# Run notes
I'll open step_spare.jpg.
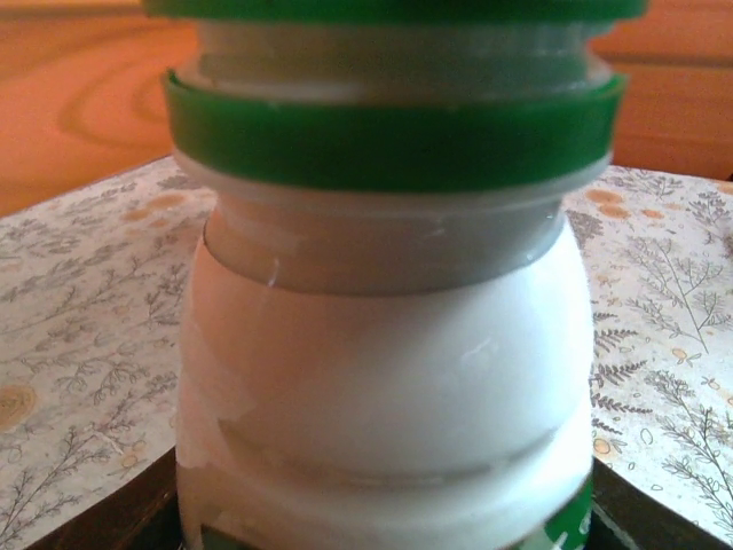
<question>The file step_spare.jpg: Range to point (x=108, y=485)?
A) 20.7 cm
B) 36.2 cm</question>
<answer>A) 20.7 cm</answer>
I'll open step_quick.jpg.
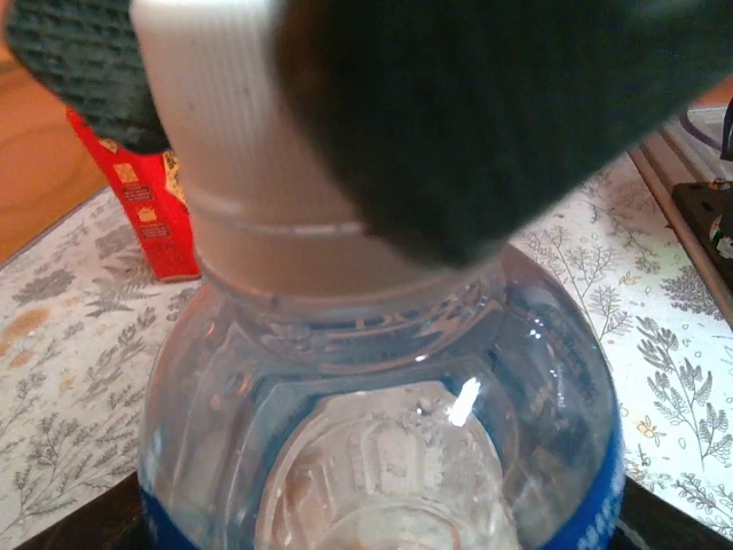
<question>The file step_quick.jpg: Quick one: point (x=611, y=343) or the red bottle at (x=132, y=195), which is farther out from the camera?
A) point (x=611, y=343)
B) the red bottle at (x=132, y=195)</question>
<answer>B) the red bottle at (x=132, y=195)</answer>
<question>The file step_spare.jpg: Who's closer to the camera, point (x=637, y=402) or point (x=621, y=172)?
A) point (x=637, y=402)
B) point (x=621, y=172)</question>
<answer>A) point (x=637, y=402)</answer>
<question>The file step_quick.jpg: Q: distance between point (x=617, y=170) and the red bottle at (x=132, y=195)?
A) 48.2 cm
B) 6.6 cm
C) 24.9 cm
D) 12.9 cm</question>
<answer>A) 48.2 cm</answer>
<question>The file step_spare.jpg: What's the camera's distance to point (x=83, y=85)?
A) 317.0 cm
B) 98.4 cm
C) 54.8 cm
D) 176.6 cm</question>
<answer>C) 54.8 cm</answer>
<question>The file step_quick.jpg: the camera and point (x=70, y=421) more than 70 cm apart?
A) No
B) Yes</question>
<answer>A) No</answer>
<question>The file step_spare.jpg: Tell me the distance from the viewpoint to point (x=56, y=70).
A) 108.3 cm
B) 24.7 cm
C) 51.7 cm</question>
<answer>C) 51.7 cm</answer>
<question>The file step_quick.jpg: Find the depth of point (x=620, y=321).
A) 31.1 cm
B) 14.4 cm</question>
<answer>A) 31.1 cm</answer>
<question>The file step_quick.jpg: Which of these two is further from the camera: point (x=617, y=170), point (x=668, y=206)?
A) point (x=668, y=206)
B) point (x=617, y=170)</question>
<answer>B) point (x=617, y=170)</answer>
